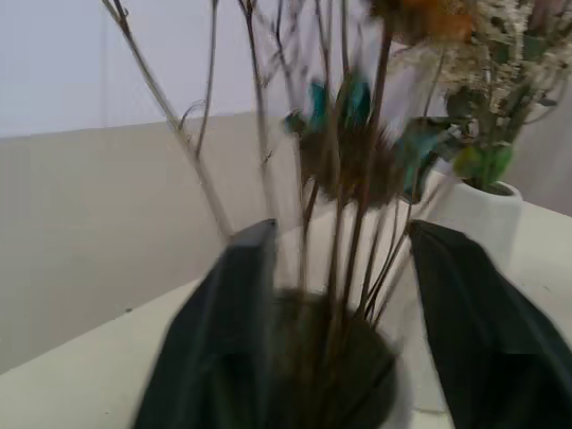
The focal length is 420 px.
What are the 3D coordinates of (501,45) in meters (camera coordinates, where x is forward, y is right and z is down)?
(0.168, 0.091, -0.071)

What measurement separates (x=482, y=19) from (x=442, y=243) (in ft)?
0.410

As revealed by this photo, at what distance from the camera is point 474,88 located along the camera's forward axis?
0.182 meters

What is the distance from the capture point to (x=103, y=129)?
2.123 feet

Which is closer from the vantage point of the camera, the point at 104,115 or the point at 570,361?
the point at 570,361

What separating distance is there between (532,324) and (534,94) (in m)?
0.158

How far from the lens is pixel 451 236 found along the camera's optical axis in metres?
0.087

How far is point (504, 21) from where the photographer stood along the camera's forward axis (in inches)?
6.37

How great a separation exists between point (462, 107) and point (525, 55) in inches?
1.31

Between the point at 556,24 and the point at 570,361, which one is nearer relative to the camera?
the point at 570,361

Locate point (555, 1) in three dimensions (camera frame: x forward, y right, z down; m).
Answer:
(0.167, 0.114, -0.090)

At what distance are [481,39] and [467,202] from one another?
0.090 metres

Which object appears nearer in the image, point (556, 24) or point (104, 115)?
point (556, 24)

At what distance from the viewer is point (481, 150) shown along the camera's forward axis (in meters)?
0.206

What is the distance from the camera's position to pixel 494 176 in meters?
0.220

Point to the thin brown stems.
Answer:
(336, 244)

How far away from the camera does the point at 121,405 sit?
9.08 inches

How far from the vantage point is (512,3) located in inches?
6.21
